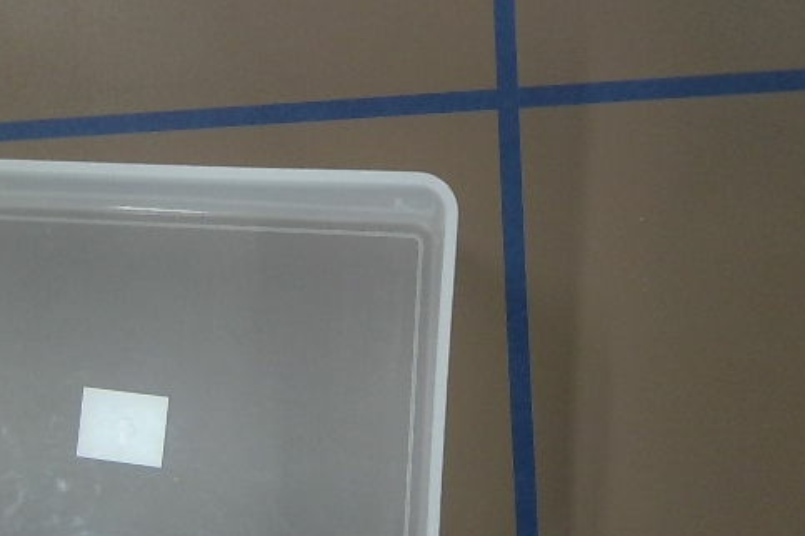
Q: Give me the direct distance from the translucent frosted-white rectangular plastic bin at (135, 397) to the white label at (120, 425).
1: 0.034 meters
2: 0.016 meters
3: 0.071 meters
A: 2
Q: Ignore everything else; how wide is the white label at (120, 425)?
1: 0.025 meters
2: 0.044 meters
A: 2
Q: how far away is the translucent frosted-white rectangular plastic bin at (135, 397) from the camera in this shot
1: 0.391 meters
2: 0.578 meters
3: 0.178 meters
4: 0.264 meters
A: 1
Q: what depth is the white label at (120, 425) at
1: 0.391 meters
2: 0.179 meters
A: 1
